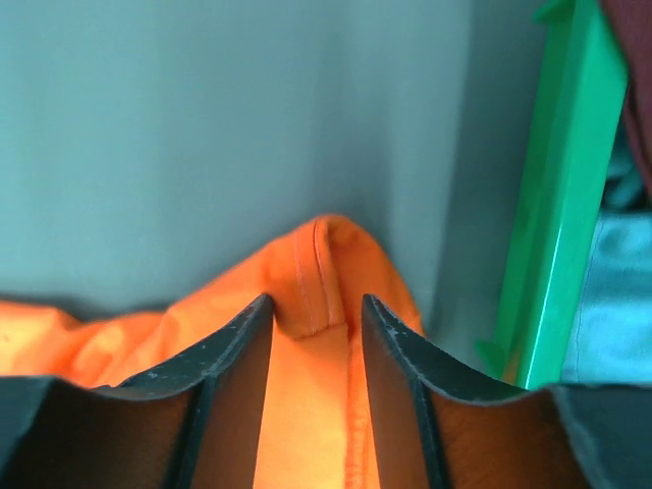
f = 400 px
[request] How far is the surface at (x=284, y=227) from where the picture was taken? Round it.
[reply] approximately 17 cm
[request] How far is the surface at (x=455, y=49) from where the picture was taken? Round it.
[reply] approximately 15 cm
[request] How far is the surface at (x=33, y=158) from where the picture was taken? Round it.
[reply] approximately 18 cm
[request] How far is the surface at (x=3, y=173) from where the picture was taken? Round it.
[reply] approximately 18 cm
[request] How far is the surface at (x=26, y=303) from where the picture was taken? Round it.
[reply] approximately 19 cm
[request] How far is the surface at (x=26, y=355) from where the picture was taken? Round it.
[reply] approximately 18 cm
